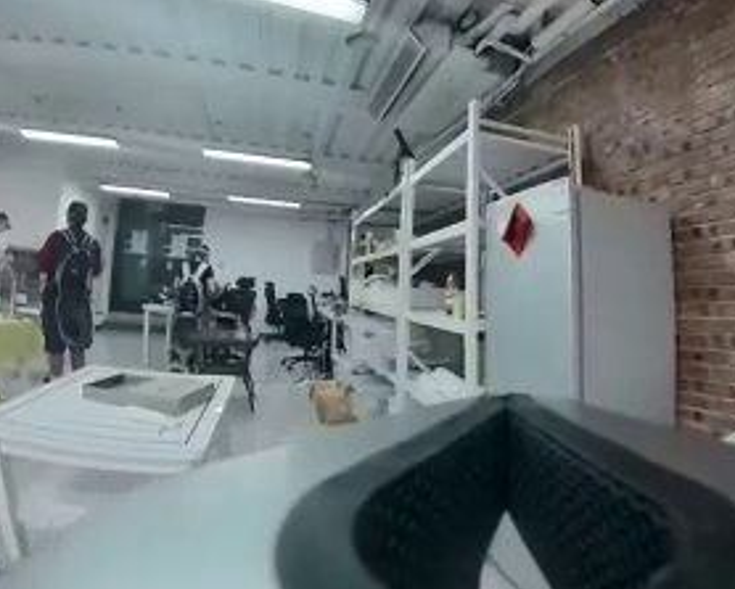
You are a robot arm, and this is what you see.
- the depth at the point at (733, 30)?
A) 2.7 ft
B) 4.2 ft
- A
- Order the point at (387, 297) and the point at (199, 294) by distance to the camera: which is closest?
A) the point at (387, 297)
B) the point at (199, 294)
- A
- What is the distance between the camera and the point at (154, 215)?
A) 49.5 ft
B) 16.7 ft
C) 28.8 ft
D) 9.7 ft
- B
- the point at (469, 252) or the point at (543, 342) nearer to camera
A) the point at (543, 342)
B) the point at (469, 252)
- A
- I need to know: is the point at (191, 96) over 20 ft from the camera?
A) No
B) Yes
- A
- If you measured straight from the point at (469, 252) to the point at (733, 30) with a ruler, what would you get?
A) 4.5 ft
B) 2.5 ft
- A
